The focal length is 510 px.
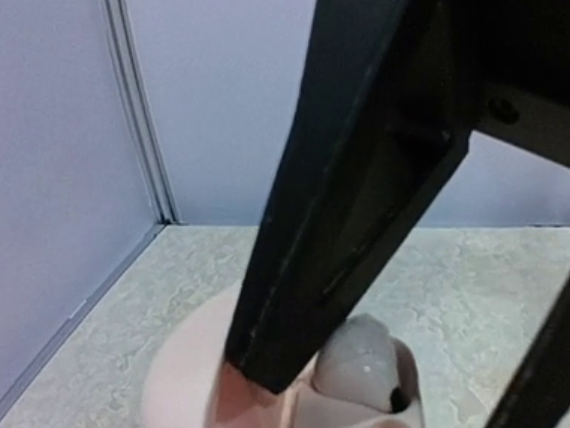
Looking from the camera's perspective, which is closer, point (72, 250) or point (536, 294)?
point (536, 294)

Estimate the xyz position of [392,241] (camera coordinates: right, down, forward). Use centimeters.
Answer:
(1.9, 0.5, 8.8)

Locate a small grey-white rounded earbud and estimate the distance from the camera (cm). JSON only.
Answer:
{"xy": [359, 359], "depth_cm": 7.7}

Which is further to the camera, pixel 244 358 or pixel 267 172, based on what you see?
pixel 267 172

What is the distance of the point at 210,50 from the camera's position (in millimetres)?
770

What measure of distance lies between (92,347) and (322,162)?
635mm

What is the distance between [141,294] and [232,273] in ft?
0.444

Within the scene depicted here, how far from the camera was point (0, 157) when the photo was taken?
584mm

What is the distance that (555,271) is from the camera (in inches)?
22.77

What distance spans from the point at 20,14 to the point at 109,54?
0.668 ft

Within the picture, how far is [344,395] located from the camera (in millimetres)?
76

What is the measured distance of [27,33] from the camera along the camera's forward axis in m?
0.613

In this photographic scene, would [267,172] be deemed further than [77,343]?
Yes

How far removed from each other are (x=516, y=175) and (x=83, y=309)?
26.78 inches

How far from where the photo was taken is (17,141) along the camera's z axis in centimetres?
61.1

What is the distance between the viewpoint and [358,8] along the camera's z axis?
6.4 cm

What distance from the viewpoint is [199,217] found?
938 millimetres

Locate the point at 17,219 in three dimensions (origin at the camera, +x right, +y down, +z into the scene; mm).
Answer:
(-355, 6, 614)
